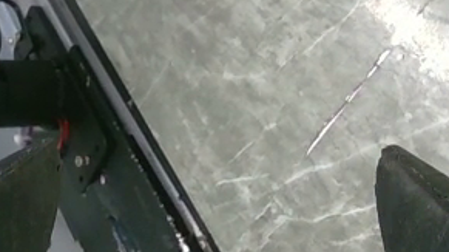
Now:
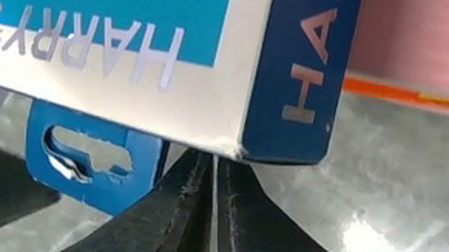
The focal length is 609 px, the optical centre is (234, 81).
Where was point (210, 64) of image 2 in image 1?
out of view
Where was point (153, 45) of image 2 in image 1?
out of view
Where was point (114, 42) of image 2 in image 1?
out of view
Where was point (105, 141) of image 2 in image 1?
out of view
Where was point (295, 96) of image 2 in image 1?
out of view
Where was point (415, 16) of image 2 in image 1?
out of view
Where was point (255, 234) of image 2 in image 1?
on the gripper
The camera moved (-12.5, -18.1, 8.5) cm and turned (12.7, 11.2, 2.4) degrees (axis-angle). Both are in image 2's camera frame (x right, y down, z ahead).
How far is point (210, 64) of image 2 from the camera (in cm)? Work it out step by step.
Match in image 1: out of view, so can't triangulate
Depth ≈ 11.6 cm
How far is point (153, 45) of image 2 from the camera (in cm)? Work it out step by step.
Match in image 1: out of view, so can't triangulate
Depth ≈ 12.4 cm
